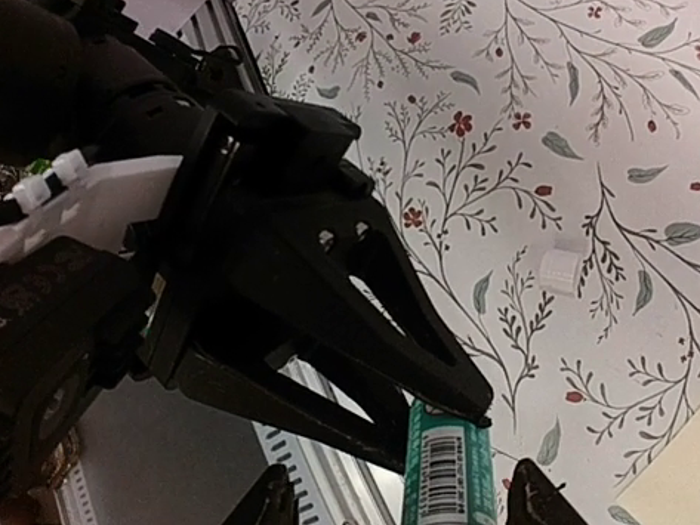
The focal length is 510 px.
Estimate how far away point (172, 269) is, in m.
0.130
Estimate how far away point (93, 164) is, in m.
0.105
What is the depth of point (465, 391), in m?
0.127
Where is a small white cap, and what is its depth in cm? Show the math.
Pixel: (560, 265)
Edges: (555, 293), (563, 250)
Size in pixels = sqrt((563 - 555)^2 + (293 - 250)^2) = 44 px
Real size: about 2.7 cm
Distance from the camera = focal length * real size / size in pixels = 510 * 2.7 / 44 = 31.3 cm
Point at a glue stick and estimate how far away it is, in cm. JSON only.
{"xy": [447, 524], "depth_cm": 9.5}
